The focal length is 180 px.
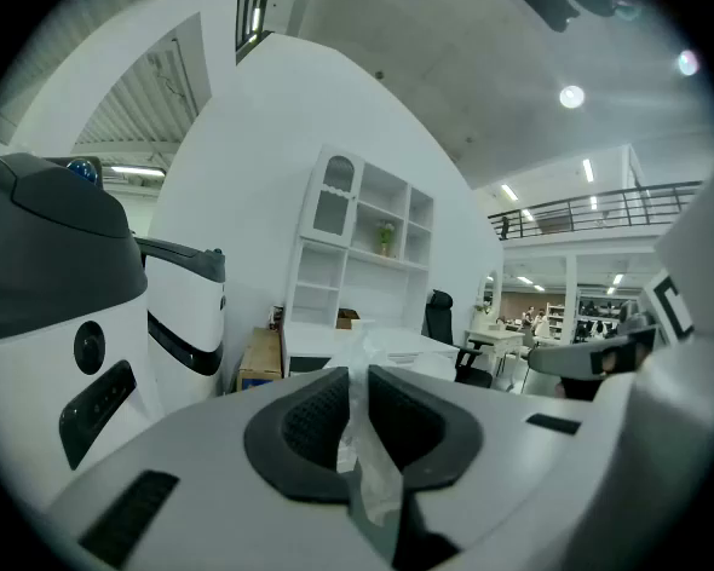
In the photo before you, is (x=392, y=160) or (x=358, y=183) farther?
(x=392, y=160)

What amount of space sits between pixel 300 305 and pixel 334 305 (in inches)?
10.22

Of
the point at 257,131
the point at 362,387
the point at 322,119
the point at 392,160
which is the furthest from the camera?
the point at 392,160

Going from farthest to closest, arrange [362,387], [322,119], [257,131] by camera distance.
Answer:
1. [322,119]
2. [257,131]
3. [362,387]

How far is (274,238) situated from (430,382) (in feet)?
3.975

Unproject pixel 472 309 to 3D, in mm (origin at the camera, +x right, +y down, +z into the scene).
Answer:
(1424, 294, 2021)

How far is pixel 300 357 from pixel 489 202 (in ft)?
21.139

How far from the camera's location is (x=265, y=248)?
3.529 ft

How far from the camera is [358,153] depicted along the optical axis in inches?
51.13

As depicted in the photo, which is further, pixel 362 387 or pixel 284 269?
pixel 284 269

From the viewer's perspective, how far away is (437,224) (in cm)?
168.8

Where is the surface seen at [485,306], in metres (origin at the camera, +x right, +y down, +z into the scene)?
(1.524, 0.254, 1.890)

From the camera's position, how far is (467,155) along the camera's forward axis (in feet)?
13.024

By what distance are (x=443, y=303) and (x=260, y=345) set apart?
1.533 m

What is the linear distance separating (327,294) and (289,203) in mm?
670

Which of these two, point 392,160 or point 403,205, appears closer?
point 403,205

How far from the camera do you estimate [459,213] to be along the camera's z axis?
1868mm

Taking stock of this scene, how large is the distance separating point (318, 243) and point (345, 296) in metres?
0.475

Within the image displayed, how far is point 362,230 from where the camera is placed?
1329mm

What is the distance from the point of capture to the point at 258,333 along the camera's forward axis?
94.3 centimetres

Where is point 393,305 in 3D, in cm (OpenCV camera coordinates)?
(30.8, 16.8, 150.2)

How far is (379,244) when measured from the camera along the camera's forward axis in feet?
4.379

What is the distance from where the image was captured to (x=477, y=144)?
3.534 metres
